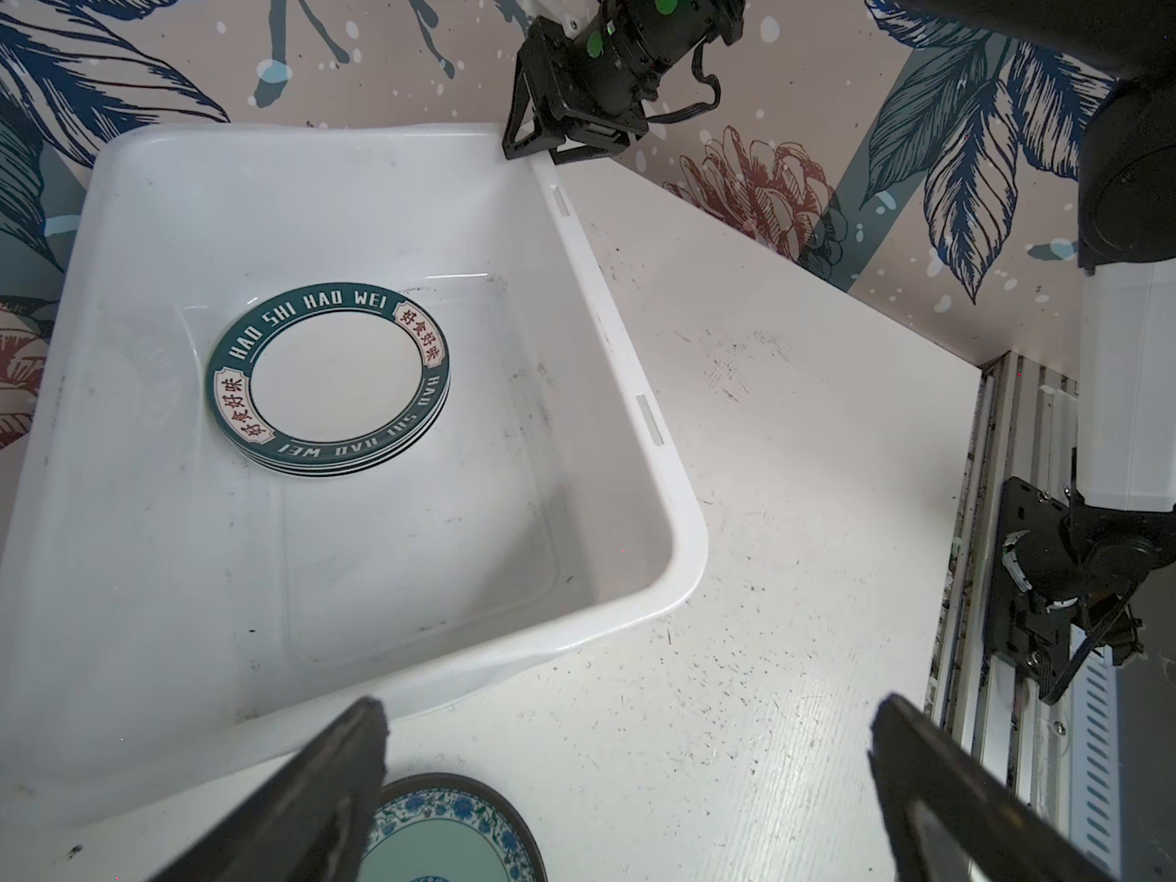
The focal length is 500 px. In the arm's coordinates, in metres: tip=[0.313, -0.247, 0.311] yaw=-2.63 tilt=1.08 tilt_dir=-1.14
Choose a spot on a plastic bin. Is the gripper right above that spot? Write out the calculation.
Plastic bin: pixel (219, 596)
Going straight down, the gripper lands at: (550, 783)
Error right in the image ~ -0.239 m
Error up in the image ~ 0.102 m
Image right, in the arm's axes = (cos(yaw), sin(yaw)) = (cos(-2.63), sin(-2.63)) = (-0.872, -0.490)
Image up, in the arm's axes = (-sin(yaw), cos(yaw)) = (0.490, -0.872)
Move = error right * image right + error up * image up = -0.239 * (-0.872, -0.490) + 0.102 * (0.490, -0.872) = (0.258, 0.028) m
Goal = tip + move = (0.313, -0.247) + (0.258, 0.028) = (0.571, -0.219) m
Distance to move = sqrt(0.258**2 + 0.028**2) = 0.260 m
Lined up (within 0.02 m)? 0.260 >= 0.02, so no
